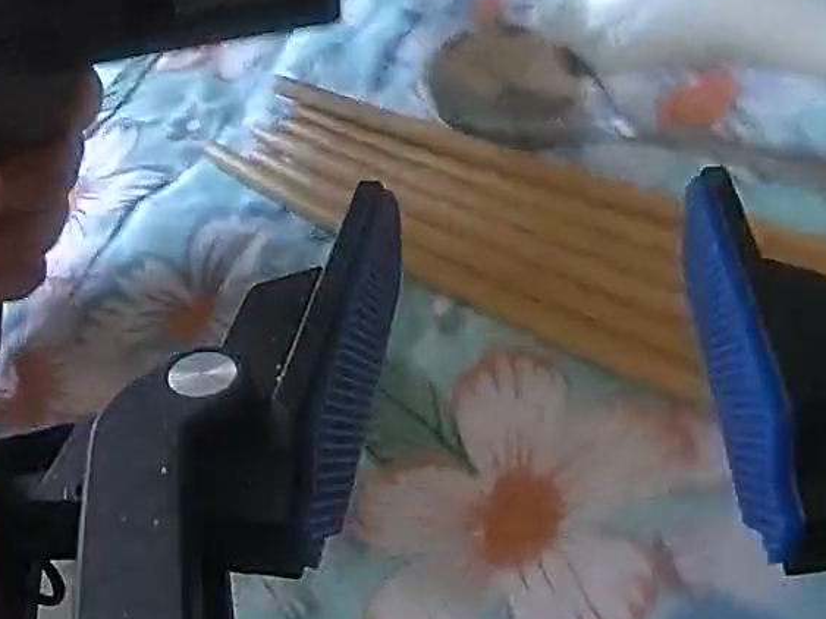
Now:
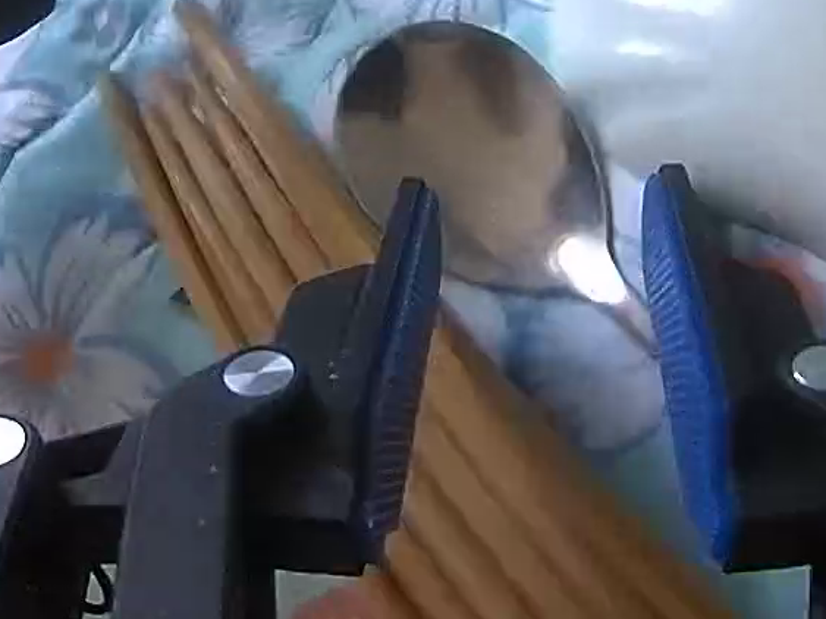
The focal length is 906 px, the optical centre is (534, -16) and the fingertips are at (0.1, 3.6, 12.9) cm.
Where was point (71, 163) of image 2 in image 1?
[194, 196]
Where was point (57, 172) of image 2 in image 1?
[183, 203]
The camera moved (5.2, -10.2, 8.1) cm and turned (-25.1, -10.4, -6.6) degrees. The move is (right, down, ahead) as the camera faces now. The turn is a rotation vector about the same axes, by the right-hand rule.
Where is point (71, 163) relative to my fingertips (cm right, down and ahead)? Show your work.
Same point in image 1: (194, 196)
Lens distortion: significant, but it mostly cancels in the depth
With the camera's turn undone = (194, 196) rotated by (25.1, 10.4, 6.6) degrees = (374, -238)
Shift in y = -238 − 163 = -401 px
Pixels from centre = -238 − (-16) = -222 px
Depth = (focal length × move down − pixels from centre × move ahead) ÷ shift = (906 × (-10.2) − (-222) × 8.1) ÷ (-401) = (-9241.2 − (-1798.2)) ÷ (-401) = -7443 ÷ (-401) = 18.6 cm
Right of the camera ≈ -10.7 cm
Down from the camera ≈ 4.1 cm
From the fingertips = (right, down, depth) − fingertips = (-10.7, 4.1, 18.6) − (0.1, 3.6, 12.9) = (-10.8, 0.5, 5.7) cm
If I closed now, would that point be between the fingertips? no
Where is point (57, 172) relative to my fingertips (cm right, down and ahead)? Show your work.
Same point in image 1: (183, 203)
Lens distortion: significant, but it mostly cancels in the depth
With the camera's turn undone = (183, 203) rotated by (25.1, 10.4, 6.6) degrees = (364, -232)
Shift in y = -232 − 172 = -404 px
Pixels from centre = -232 − (-16) = -216 px
Depth = (focal length × move down − pixels from centre × move ahead) ÷ shift = (906 × (-10.2) − (-216) × 8.1) ÷ (-404) = (-9241.2 − (-1749.6)) ÷ (-404) = -7491.6 ÷ (-404) = 18.5 cm
Right of the camera ≈ -11.0 cm
Down from the camera ≈ 4.3 cm
From the fingertips = (right, down, depth) − fingertips = (-11.0, 4.3, 18.5) − (0.1, 3.6, 12.9) = (-11.1, 0.7, 5.6) cm
If I closed now, would that point be between the fingertips? no
